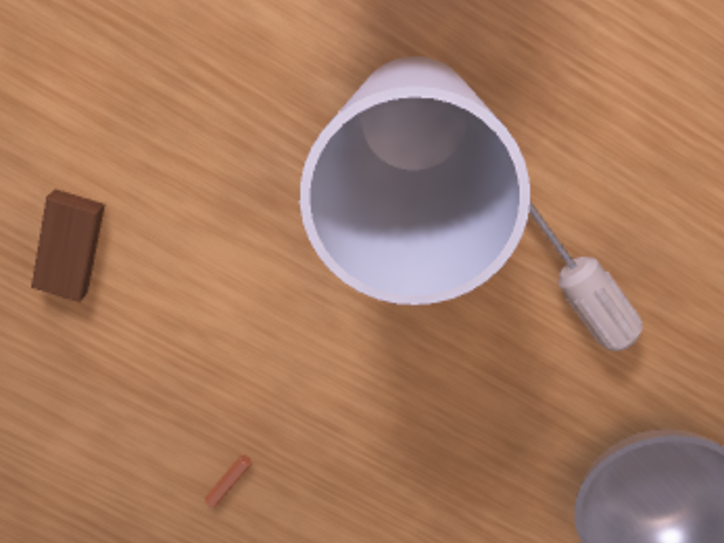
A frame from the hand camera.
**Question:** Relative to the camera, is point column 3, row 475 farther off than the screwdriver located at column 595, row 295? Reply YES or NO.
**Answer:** YES.

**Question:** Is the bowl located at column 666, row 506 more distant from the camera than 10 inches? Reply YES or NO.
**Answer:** YES.

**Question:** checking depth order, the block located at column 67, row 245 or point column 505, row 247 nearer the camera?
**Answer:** Point column 505, row 247.

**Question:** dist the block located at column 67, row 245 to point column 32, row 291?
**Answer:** 1.5 inches.

